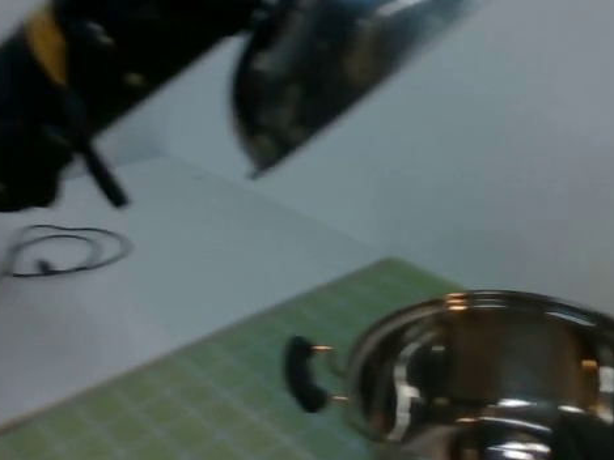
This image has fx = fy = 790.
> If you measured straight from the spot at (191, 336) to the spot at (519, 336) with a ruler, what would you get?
336 millimetres
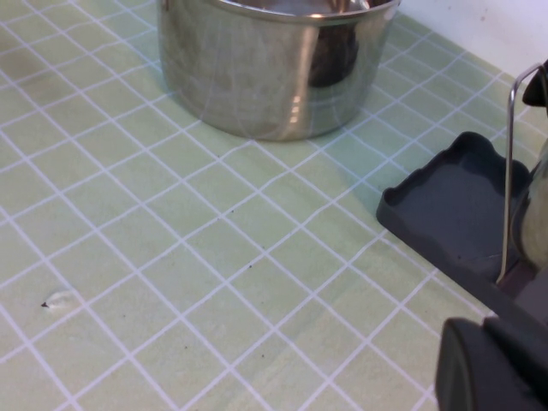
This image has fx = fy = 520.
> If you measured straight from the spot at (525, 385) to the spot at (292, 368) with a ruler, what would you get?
265 millimetres
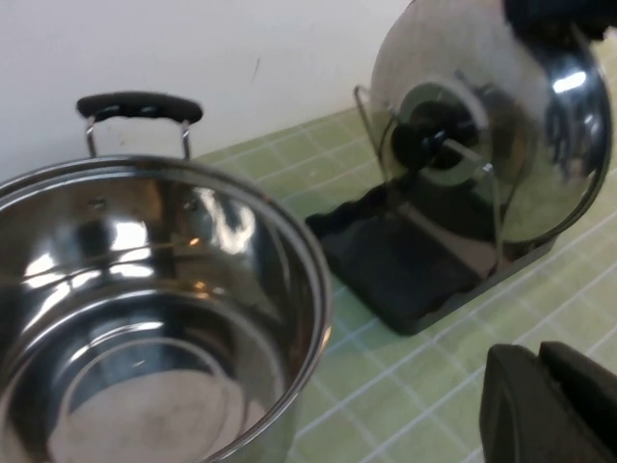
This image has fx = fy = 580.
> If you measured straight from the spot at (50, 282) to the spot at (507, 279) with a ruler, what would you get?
388 millimetres
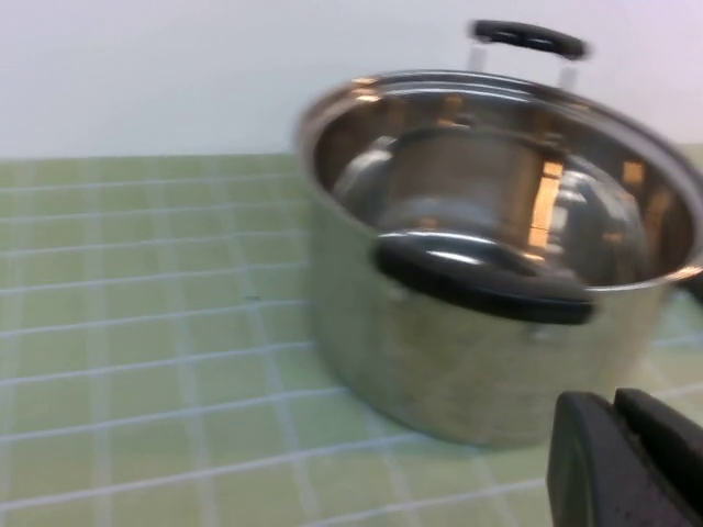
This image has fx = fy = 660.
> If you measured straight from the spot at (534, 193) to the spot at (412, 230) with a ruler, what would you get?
93 millimetres
